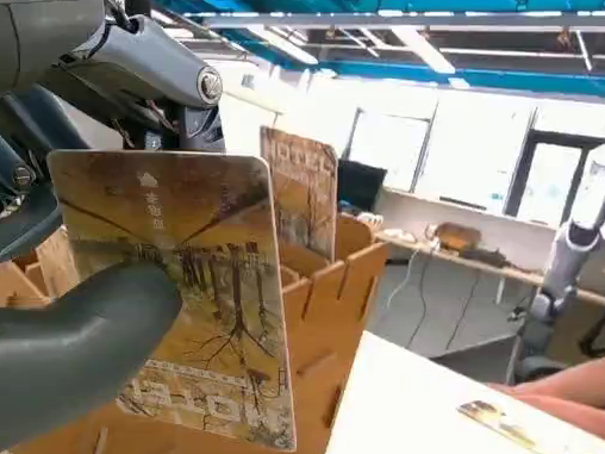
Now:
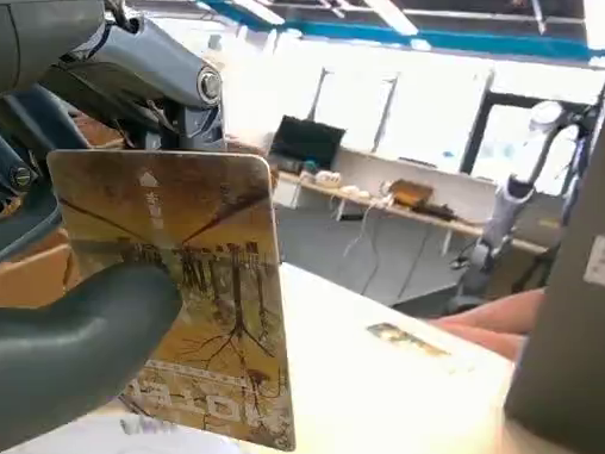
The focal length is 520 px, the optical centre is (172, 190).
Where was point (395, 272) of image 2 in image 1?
[444, 321]
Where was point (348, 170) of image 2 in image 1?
[390, 213]
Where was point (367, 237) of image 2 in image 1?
[413, 283]
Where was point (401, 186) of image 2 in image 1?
[448, 229]
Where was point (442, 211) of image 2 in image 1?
[493, 257]
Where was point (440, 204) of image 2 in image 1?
[490, 249]
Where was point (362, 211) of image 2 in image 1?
[408, 256]
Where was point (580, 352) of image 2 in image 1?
out of view
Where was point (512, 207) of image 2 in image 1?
[575, 256]
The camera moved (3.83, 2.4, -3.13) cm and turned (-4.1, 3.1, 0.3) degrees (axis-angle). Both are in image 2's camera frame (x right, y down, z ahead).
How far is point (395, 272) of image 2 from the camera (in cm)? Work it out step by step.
Same point in image 1: (444, 321)
Lens distortion: small
Corrected for the turn = (444, 321) rotated by (4.1, -3.1, -0.3) degrees = (406, 278)
Shift in x = 406 − 395 = 11 px
Pixels from centre = 406 − 172 = 234 px
Depth = (focal length × move right − pixels from centre × move ahead) ÷ shift = (520 × 3.83 − 234 × (-3.13)) ÷ 11 = (1991.6 − (-732.42)) ÷ 11 = 2724.02 ÷ 11 = 247.6 cm
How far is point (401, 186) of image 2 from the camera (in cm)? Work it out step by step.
Same point in image 1: (448, 229)
Lens distortion: small
Corrected for the turn = (448, 229) rotated by (4.1, -3.1, -0.3) degrees = (412, 190)
Shift in x = 412 − 401 = 11 px
Pixels from centre = 412 − 172 = 240 px
Depth = (focal length × move right − pixels from centre × move ahead) ÷ shift = (520 × 3.83 − 240 × (-3.13)) ÷ 11 = (1991.6 − (-751.2)) ÷ 11 = 2742.8 ÷ 11 = 249.3 cm
